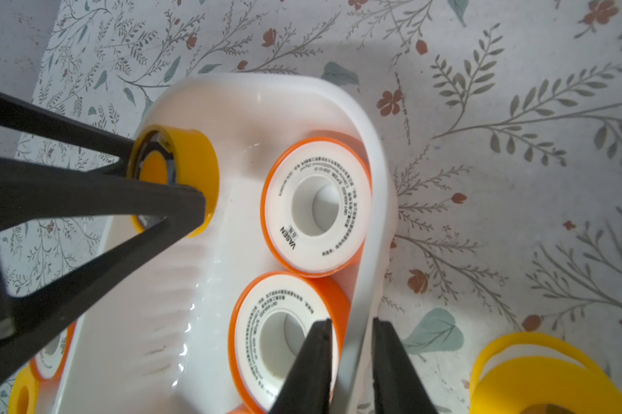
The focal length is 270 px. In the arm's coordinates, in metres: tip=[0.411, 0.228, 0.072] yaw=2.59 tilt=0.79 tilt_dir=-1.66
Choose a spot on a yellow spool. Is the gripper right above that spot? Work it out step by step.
Yellow spool: at (529, 381)
Spot straight below the gripper: (352, 338)
Error right in the picture ≈ 0.057 m
Error up in the picture ≈ -0.015 m
Picture right, in the arm's axes = (cos(yaw), sin(yaw)) = (cos(2.59), sin(2.59)) = (-0.852, 0.524)
Picture up, in the arm's axes = (-sin(yaw), cos(yaw)) = (-0.524, -0.852)
Move = error right × picture right + error up × picture up = 0.057 × (-0.852, 0.524) + (-0.015) × (-0.524, -0.852) = (-0.041, 0.043) m
Goal = tip + move = (0.411, 0.228) + (-0.041, 0.043) = (0.370, 0.271) m
Length of the move = √((-0.041)² + 0.043²) = 0.059 m
Lined up (within 0.02 m)? 0.059 ≥ 0.02, so no
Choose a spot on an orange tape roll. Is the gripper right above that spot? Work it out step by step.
Orange tape roll: at (316, 197)
Spot straight below the gripper: (352, 338)
Error right in the picture ≈ -0.043 m
Error up in the picture ≈ 0.058 m
Picture right, in the arm's axes = (cos(yaw), sin(yaw)) = (cos(2.59), sin(2.59)) = (-0.852, 0.524)
Picture up, in the arm's axes = (-sin(yaw), cos(yaw)) = (-0.524, -0.852)
Move = error right × picture right + error up × picture up = -0.043 × (-0.852, 0.524) + 0.058 × (-0.524, -0.852) = (0.006, -0.072) m
Goal = tip + move = (0.411, 0.228) + (0.006, -0.072) = (0.417, 0.156) m
Length of the move = √(0.006² + (-0.072)²) = 0.072 m
Lined up (within 0.02 m)? 0.072 ≥ 0.02, so no
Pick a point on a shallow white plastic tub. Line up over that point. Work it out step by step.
Shallow white plastic tub: at (148, 375)
Spot straight below the gripper: (352, 338)
Error right in the picture ≈ -0.171 m
Error up in the picture ≈ -0.050 m
Picture right, in the arm's axes = (cos(yaw), sin(yaw)) = (cos(2.59), sin(2.59)) = (-0.852, 0.524)
Picture up, in the arm's axes = (-sin(yaw), cos(yaw)) = (-0.524, -0.852)
Move = error right × picture right + error up × picture up = -0.171 × (-0.852, 0.524) + (-0.050) × (-0.524, -0.852) = (0.172, -0.047) m
Goal = tip + move = (0.411, 0.228) + (0.172, -0.047) = (0.583, 0.181) m
Length of the move = √(0.172² + (-0.047)²) = 0.178 m
Lined up before the move (within 0.02 m)? 0.178 ≥ 0.02, so no
